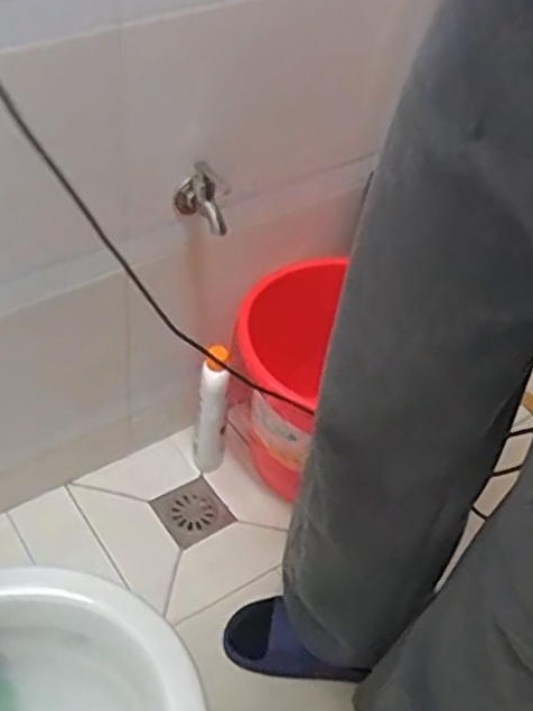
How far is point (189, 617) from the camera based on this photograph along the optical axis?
1027mm

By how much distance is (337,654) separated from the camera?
3.001ft

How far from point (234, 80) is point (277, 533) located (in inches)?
24.77

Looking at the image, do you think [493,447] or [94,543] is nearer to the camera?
[493,447]

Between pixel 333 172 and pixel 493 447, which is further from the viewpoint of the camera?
pixel 333 172

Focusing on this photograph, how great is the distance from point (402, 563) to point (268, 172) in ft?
1.731

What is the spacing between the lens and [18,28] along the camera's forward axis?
67.5cm

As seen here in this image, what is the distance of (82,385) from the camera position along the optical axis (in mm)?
1051

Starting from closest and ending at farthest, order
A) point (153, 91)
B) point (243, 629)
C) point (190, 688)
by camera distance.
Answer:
1. point (190, 688)
2. point (153, 91)
3. point (243, 629)

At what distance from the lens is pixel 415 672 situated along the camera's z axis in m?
0.759

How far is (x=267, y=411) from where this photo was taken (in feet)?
3.437

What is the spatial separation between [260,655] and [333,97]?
736 millimetres

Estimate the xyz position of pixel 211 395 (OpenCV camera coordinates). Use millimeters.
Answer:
(-78, 57, 1063)

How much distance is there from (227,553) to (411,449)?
522 mm

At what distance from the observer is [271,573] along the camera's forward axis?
3.561ft

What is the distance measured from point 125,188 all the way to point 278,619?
57.8 cm

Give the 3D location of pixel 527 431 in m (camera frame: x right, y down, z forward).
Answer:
(0.253, 0.075, 0.760)

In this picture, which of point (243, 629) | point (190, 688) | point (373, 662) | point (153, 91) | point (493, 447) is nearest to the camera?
point (190, 688)

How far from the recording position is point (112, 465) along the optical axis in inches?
46.68

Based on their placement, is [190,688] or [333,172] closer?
[190,688]

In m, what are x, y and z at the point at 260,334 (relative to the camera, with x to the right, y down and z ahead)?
(-0.009, -0.028, 1.052)

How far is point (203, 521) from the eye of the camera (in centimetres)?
114.7

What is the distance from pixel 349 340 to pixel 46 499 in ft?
2.218
